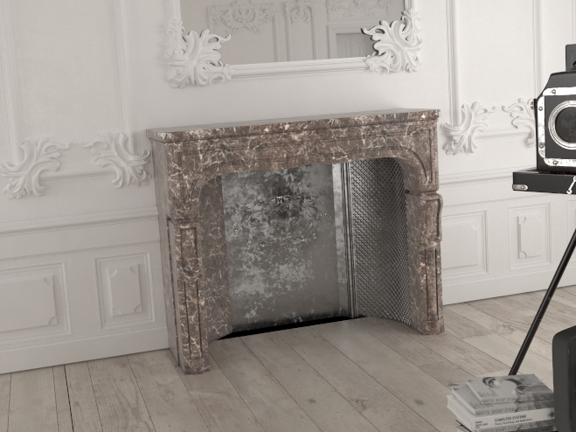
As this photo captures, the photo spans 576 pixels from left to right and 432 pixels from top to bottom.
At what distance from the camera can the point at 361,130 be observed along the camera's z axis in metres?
4.06

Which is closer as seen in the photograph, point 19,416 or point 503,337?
point 19,416

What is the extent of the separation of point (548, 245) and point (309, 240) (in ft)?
5.23

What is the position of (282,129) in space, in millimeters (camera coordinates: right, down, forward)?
(-27, -436, 3902)

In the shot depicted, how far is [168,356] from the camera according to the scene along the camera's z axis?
4240 millimetres

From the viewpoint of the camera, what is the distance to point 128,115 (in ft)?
13.4

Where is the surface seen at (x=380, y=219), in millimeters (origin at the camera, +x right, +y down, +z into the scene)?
(542, 16, 4593)

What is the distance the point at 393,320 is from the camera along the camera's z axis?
15.3 feet

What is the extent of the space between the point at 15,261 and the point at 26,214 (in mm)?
256

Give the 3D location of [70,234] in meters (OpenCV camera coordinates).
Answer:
(-1.16, 0.10, 4.08)

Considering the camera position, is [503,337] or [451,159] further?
[451,159]

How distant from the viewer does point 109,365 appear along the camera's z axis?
414 cm

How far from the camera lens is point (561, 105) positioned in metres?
3.05

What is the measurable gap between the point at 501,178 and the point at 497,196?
0.11m

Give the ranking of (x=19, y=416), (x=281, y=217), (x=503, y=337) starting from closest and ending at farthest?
1. (x=19, y=416)
2. (x=503, y=337)
3. (x=281, y=217)

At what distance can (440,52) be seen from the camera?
4.65 meters

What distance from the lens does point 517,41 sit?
4.81 metres

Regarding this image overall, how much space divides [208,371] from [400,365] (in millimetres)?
974

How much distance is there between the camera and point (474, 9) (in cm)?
469

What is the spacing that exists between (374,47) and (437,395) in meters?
2.02

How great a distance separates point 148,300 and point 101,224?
51 centimetres

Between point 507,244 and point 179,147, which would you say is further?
point 507,244

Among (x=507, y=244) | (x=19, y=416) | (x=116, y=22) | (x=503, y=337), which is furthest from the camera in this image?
(x=507, y=244)
